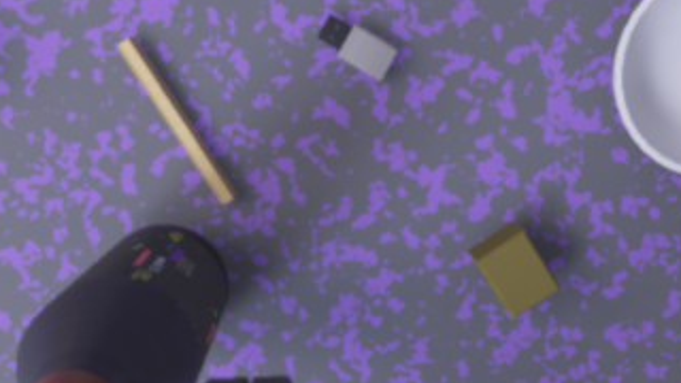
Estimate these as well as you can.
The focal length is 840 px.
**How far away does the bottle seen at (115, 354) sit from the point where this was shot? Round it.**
About 26 cm from the camera.

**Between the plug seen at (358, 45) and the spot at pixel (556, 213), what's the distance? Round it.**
roughly 12 cm

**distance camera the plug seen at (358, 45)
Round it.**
Around 38 cm.

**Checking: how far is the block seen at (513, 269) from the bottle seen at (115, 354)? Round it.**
That's roughly 19 cm.

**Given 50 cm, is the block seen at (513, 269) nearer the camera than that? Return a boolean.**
true

